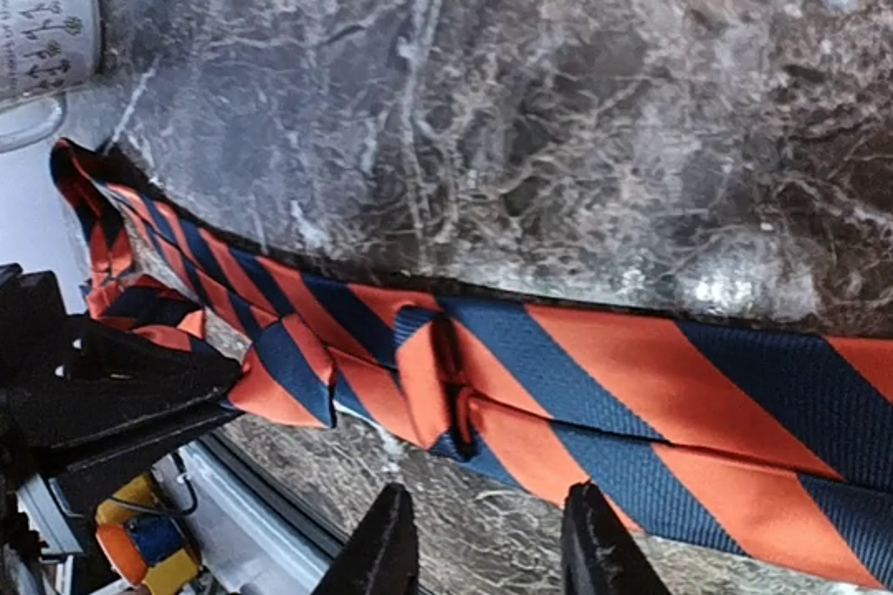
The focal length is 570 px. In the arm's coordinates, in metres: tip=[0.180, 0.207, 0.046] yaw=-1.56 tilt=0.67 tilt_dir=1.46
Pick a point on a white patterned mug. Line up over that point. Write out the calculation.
White patterned mug: pixel (23, 40)
Where the gripper would land: (587, 412)
Gap right in the image ≈ -0.324 m
Gap up in the image ≈ 0.096 m
Image right, in the arm's axes = (cos(yaw), sin(yaw)) = (cos(-1.56), sin(-1.56)) = (0.011, -1.000)
Image up, in the arm's axes = (-sin(yaw), cos(yaw)) = (1.000, 0.011)
Move = gap right × image right + gap up × image up = -0.324 × (0.011, -1.000) + 0.096 × (1.000, 0.011) = (0.092, 0.325) m
New position = tip + move = (0.180, 0.207) + (0.092, 0.325) = (0.272, 0.532) m
Distance to move = √(0.092² + 0.325²) = 0.338 m
Lined up already (within 0.02 m)? 0.338 ≥ 0.02, so no
